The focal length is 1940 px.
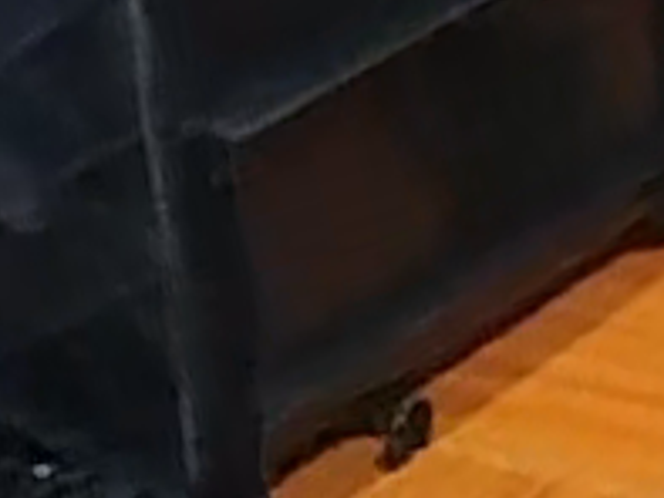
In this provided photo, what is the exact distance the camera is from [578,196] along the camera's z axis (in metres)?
0.725

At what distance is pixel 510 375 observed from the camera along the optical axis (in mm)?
720

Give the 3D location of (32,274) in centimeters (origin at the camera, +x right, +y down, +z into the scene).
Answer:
(-9.7, 0.8, 62.4)

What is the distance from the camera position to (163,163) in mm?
557

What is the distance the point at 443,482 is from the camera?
64.8 centimetres

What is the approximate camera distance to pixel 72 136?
0.585 meters

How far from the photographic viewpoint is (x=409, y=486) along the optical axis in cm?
64.7

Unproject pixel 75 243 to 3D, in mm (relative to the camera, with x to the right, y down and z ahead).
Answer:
(-80, -2, 602)

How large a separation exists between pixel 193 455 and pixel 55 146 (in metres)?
0.109

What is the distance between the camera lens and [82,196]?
23.37 inches

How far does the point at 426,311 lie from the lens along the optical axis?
674mm

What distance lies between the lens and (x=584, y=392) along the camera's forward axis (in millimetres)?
708

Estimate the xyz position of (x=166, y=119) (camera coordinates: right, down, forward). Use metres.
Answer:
(-0.047, -0.037, 0.551)

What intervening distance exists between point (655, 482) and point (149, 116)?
0.213 m
